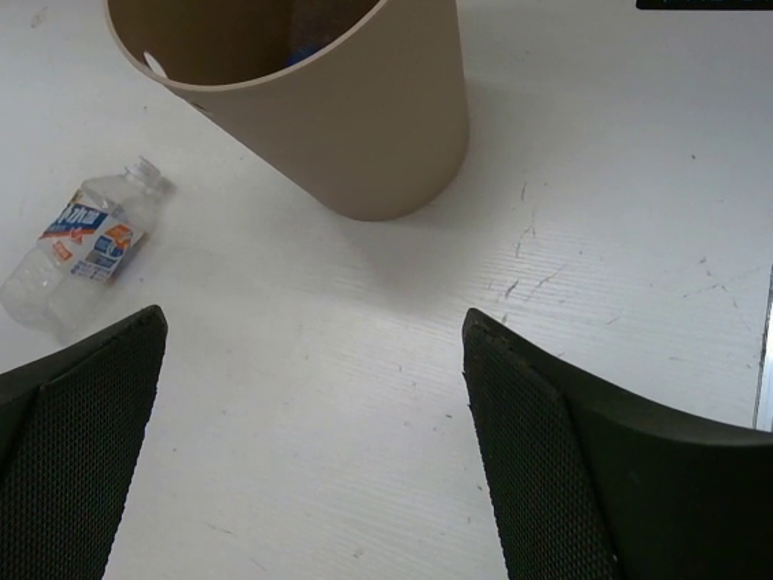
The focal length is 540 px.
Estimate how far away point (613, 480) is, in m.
0.068
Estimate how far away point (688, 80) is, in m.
0.416
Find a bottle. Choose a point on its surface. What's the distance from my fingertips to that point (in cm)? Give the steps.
Where the fingertips would meet: pixel (312, 319), depth ≈ 14.9 cm
Bottle: pixel (54, 289), depth ≈ 52.3 cm
Forward = object depth - fingertip depth = 52.3 - 14.9 = 37.4 cm
Right of the fingertips ≈ -27.0 cm
Down from the fingertips ≈ 1.2 cm
Total distance = √(forward² + right² + down²) = √(37.4² + (-27.0)² + 1.2²) = 46.1 cm
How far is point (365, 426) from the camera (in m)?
0.431
